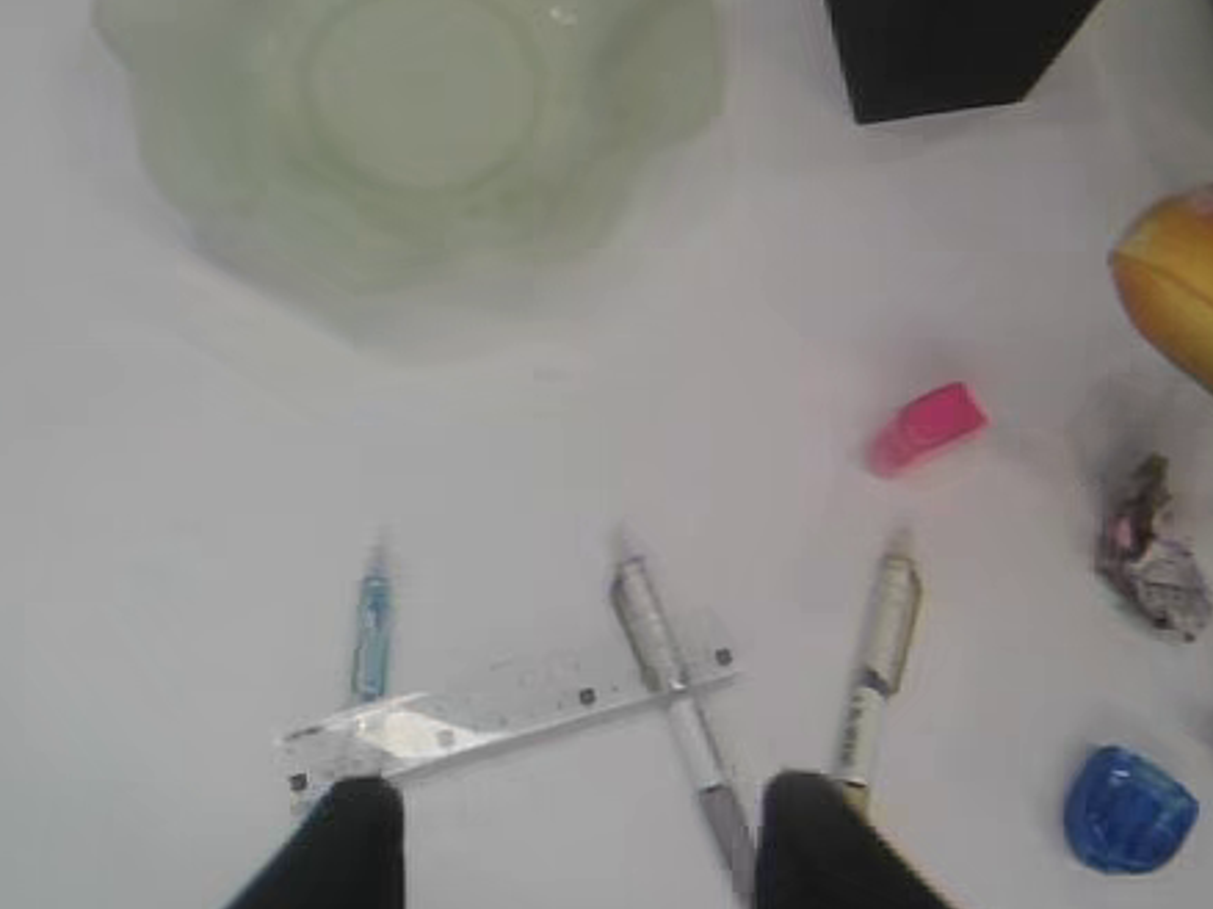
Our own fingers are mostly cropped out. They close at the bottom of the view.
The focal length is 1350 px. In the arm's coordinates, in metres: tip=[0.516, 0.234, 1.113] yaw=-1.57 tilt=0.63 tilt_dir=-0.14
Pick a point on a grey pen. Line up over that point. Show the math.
Grey pen: at (631, 595)
Where the gripper would land: (460, 870)
Offset right in the picture ≈ 0.057 m
Offset up in the picture ≈ 0.094 m
Picture right, in the arm's axes = (cos(yaw), sin(yaw)) = (cos(-1.57), sin(-1.57)) = (0.001, -1.000)
Picture up, in the arm's axes = (-sin(yaw), cos(yaw)) = (1.000, 0.001)
Move = offset right * picture right + offset up * picture up = 0.057 * (0.001, -1.000) + 0.094 * (1.000, 0.001) = (0.094, -0.057) m
Target = tip + move = (0.516, 0.234) + (0.094, -0.057) = (0.610, 0.177) m
Distance to move = sqrt(0.094^2 + (-0.057)^2) = 0.110 m
Lined up before moving (within 0.02 m)? 0.110 >= 0.02, so no
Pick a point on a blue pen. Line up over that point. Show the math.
Blue pen: at (374, 589)
Where the gripper would land: (460, 870)
Offset right in the picture ≈ -0.032 m
Offset up in the picture ≈ 0.094 m
Picture right, in the arm's axes = (cos(yaw), sin(yaw)) = (cos(-1.57), sin(-1.57)) = (0.001, -1.000)
Picture up, in the arm's axes = (-sin(yaw), cos(yaw)) = (1.000, 0.001)
Move = offset right * picture right + offset up * picture up = -0.032 * (0.001, -1.000) + 0.094 * (1.000, 0.001) = (0.094, 0.032) m
Target = tip + move = (0.516, 0.234) + (0.094, 0.032) = (0.610, 0.266) m
Distance to move = sqrt(0.094^2 + 0.032^2) = 0.099 m
Lined up before moving (within 0.02 m)? 0.099 >= 0.02, so no
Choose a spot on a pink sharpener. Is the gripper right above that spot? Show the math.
Pink sharpener: at (938, 421)
Where the gripper would land: (460, 870)
Offset right in the picture ≈ 0.161 m
Offset up in the picture ≈ 0.153 m
Picture right, in the arm's axes = (cos(yaw), sin(yaw)) = (cos(-1.57), sin(-1.57)) = (0.001, -1.000)
Picture up, in the arm's axes = (-sin(yaw), cos(yaw)) = (1.000, 0.001)
Move = offset right * picture right + offset up * picture up = 0.161 * (0.001, -1.000) + 0.153 * (1.000, 0.001) = (0.153, -0.161) m
Target = tip + move = (0.516, 0.234) + (0.153, -0.161) = (0.669, 0.073) m
Distance to move = sqrt(0.153^2 + (-0.161)^2) = 0.222 m
Lined up (within 0.02 m)? 0.222 >= 0.02, so no
